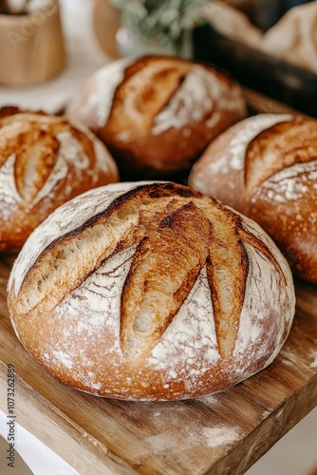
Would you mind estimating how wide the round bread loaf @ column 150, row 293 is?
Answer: Around 0.220 m across.
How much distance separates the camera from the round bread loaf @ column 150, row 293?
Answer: I'd say 0.752 m.
